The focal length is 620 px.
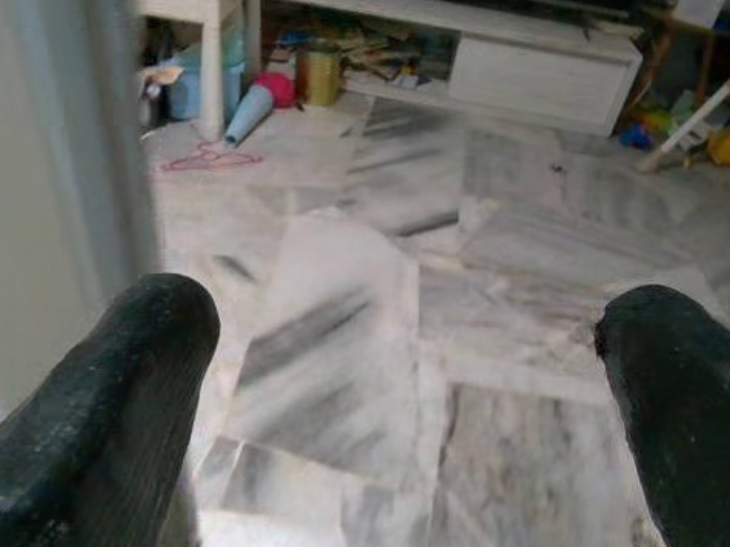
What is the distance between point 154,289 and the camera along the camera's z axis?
98 mm

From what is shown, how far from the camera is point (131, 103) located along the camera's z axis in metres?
0.335

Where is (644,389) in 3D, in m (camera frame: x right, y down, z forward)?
(0.039, 0.016, 0.088)

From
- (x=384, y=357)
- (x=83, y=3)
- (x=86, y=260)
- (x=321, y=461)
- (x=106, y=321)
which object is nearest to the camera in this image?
(x=106, y=321)

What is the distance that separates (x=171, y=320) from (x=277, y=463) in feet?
3.079

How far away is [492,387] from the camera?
1171 millimetres

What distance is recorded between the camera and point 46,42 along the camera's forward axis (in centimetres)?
29.2

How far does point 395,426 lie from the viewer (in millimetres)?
1065

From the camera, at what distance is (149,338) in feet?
0.263

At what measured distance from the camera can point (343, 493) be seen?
95.1 cm

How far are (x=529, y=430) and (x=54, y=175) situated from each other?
954 mm

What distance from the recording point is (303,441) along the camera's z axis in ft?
3.328

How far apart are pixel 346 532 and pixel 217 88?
1.194 m

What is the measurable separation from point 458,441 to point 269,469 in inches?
12.70

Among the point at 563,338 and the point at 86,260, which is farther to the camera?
the point at 563,338

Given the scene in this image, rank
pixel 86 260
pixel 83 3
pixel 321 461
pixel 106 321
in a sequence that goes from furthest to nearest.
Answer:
pixel 321 461
pixel 86 260
pixel 83 3
pixel 106 321

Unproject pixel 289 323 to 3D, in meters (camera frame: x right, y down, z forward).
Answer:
(-0.147, 0.098, 1.222)

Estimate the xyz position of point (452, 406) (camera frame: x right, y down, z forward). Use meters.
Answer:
(0.156, 0.238, 1.118)

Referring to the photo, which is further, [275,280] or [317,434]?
[275,280]

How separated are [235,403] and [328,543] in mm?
288

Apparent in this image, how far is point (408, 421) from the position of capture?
107.8 cm

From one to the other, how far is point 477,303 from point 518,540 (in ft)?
1.767
